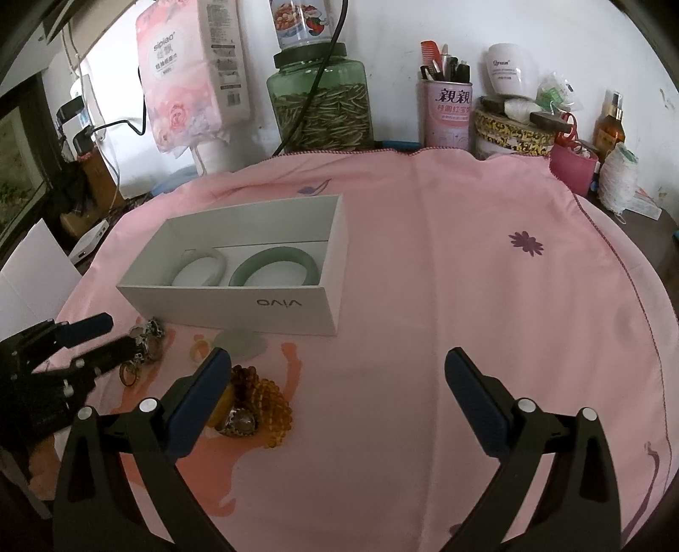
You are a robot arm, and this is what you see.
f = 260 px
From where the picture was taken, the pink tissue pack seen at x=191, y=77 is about 20.6 cm away.
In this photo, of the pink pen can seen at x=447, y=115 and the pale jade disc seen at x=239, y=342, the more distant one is the pink pen can.
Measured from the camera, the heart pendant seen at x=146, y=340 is 15.6 cm away.
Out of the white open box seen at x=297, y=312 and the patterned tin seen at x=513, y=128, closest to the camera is the white open box.
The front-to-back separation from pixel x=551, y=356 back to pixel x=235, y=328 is 5.2 cm.
